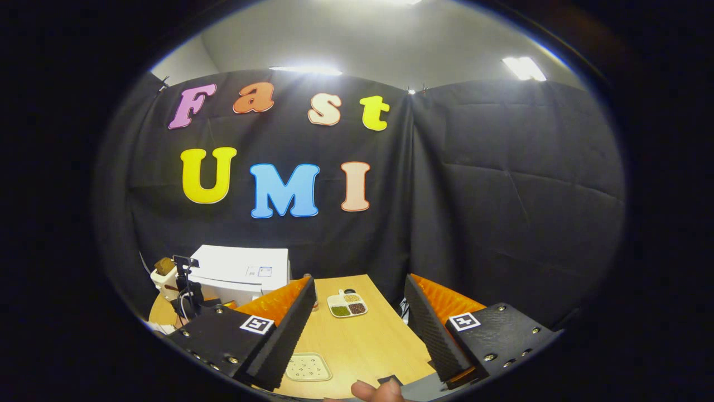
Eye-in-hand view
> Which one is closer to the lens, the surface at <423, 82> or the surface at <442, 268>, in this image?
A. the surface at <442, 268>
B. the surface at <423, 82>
A
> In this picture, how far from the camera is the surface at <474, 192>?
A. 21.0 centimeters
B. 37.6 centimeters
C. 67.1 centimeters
C
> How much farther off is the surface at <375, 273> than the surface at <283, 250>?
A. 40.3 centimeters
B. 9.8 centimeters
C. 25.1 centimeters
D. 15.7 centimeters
A
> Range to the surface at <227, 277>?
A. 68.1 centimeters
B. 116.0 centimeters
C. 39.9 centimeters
C
